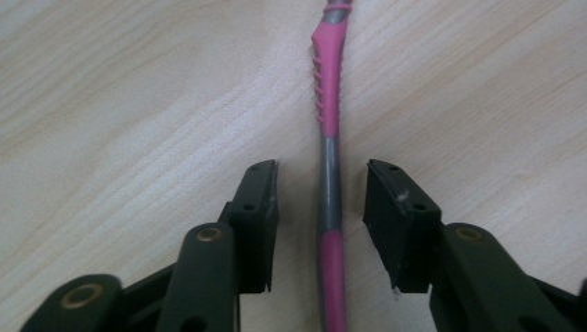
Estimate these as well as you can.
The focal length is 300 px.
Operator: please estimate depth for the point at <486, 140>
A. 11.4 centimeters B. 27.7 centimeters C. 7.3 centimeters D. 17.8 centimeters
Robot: A.
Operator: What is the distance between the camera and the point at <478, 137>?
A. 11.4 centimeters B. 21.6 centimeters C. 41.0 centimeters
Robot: A.
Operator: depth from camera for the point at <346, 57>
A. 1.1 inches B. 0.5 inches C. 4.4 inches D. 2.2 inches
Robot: C.
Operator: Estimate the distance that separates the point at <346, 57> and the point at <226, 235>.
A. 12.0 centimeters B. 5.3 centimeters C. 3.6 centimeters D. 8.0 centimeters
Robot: D.
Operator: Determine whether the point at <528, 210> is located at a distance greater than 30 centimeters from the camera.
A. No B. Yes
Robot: A.
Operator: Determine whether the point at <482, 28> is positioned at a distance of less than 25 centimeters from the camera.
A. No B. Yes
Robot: B.
